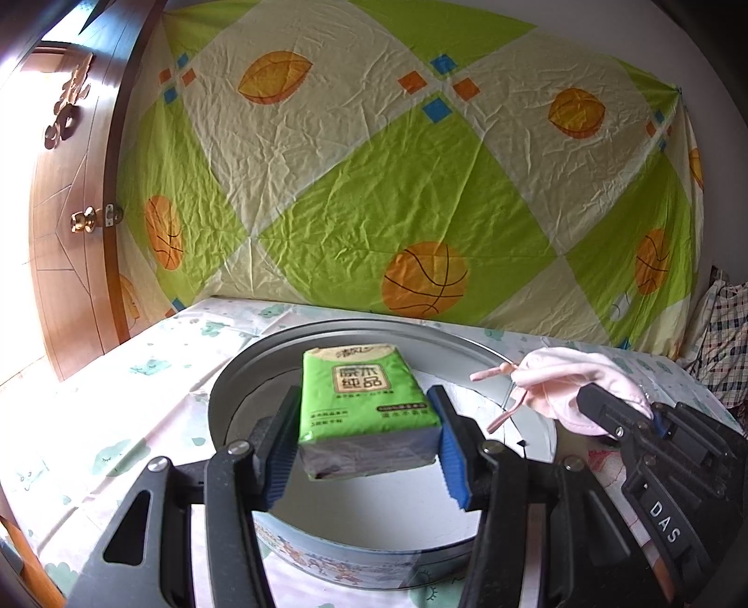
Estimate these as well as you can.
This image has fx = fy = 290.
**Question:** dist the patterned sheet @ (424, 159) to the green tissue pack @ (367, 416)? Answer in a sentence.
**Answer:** A straight line from the patterned sheet @ (424, 159) to the green tissue pack @ (367, 416) would be 42.3 centimetres long.

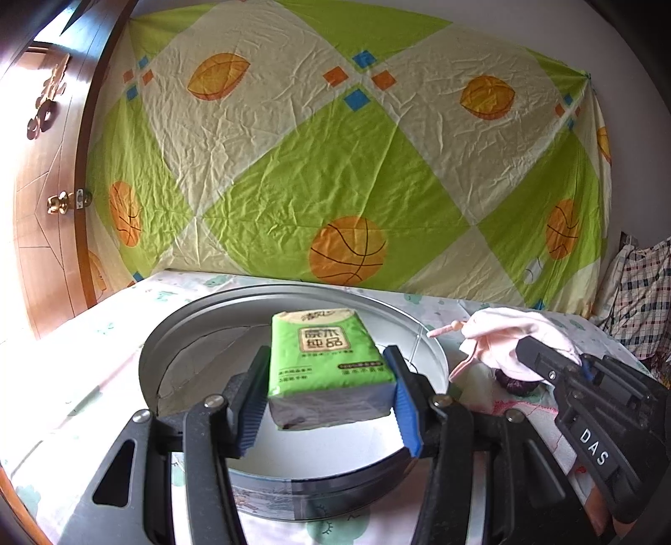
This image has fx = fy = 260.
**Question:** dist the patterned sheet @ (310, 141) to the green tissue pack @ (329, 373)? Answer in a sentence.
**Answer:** A straight line from the patterned sheet @ (310, 141) to the green tissue pack @ (329, 373) would be 43.1 centimetres long.

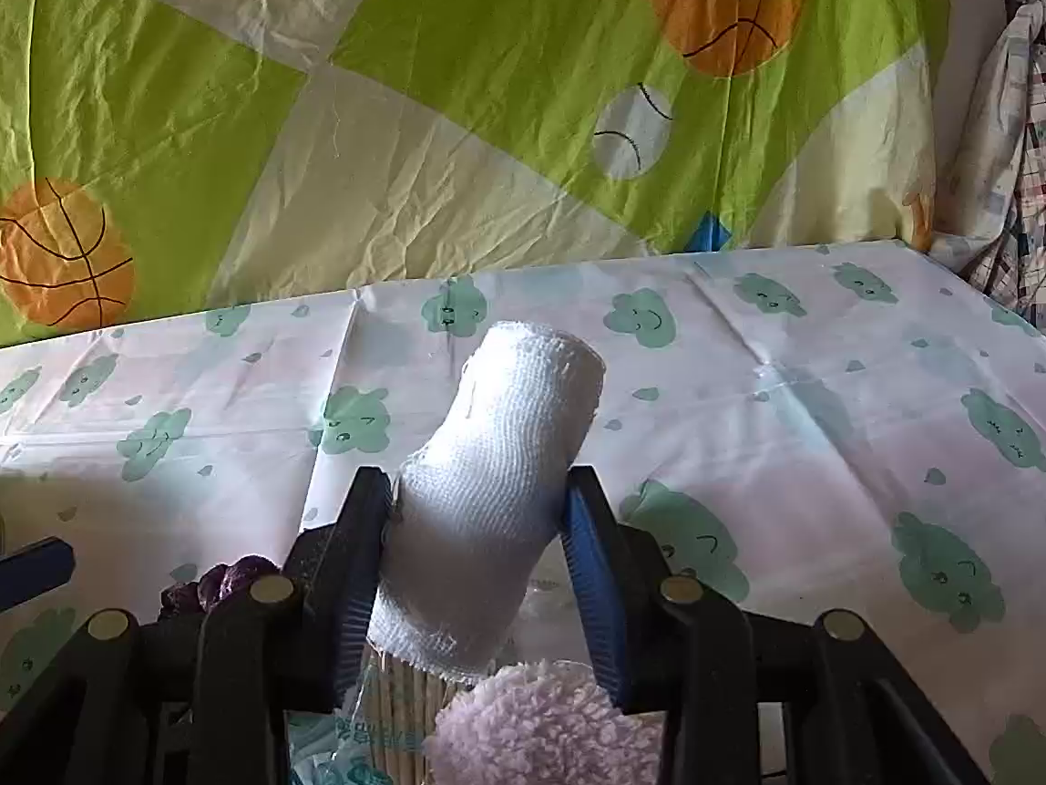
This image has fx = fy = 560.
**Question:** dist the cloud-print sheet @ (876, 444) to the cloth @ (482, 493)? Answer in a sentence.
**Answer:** A straight line from the cloud-print sheet @ (876, 444) to the cloth @ (482, 493) would be 21.9 centimetres long.

